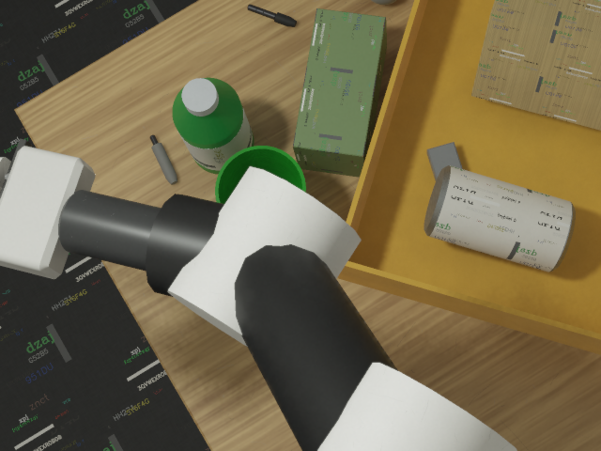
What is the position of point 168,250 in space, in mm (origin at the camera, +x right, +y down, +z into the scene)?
(-86, 16, 863)

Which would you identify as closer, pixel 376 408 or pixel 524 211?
pixel 376 408

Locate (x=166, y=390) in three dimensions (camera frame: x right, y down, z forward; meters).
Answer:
(-0.206, 0.254, 2.051)

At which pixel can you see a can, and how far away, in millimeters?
(500, 219), 1158 millimeters

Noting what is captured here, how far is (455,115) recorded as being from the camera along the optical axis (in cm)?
125.9

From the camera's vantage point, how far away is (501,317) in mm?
1170

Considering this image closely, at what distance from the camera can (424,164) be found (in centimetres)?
125.1

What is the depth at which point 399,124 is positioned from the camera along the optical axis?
1.262 meters

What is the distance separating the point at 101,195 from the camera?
0.911 meters

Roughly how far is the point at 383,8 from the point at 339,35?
0.101 meters

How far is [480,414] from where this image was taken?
1.198 metres

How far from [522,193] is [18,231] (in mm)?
468

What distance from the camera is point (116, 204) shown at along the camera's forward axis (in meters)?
0.900

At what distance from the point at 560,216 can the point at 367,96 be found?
0.201m

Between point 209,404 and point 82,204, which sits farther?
point 209,404

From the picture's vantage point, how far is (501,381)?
1203mm

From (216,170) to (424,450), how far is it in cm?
63.6

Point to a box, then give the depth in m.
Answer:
(340,92), 1.197 m

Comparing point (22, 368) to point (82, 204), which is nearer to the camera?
point (82, 204)
